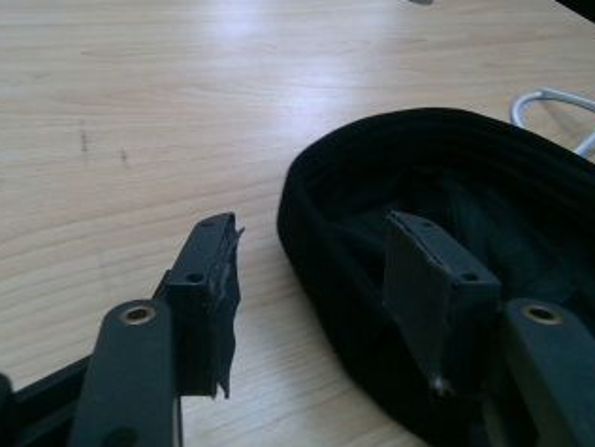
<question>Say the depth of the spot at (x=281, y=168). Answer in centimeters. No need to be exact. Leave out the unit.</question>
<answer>25</answer>
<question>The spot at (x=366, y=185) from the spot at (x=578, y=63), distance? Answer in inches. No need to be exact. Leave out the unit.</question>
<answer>15</answer>
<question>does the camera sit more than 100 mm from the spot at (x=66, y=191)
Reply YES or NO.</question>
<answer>YES.</answer>
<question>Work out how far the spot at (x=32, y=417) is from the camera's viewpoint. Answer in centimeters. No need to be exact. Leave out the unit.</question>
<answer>6</answer>
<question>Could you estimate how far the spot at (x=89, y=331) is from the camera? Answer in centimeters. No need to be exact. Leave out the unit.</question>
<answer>16</answer>
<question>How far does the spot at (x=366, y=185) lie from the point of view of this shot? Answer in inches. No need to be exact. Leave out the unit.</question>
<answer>9</answer>
